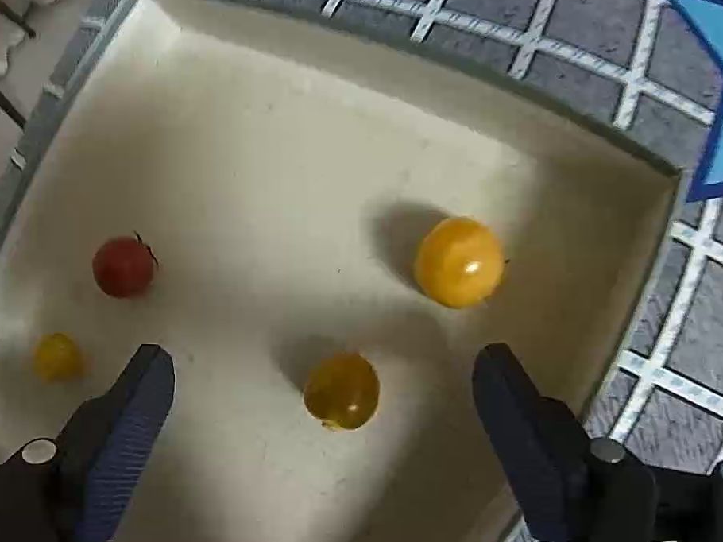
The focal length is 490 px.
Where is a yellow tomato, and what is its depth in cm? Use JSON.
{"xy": [342, 389], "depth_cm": 12.8}
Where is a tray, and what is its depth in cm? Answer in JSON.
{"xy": [253, 56], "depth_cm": 18.7}
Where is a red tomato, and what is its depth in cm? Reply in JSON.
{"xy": [125, 267], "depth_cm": 16.3}
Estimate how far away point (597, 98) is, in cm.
13.9
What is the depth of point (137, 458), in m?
0.085
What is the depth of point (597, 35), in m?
0.142
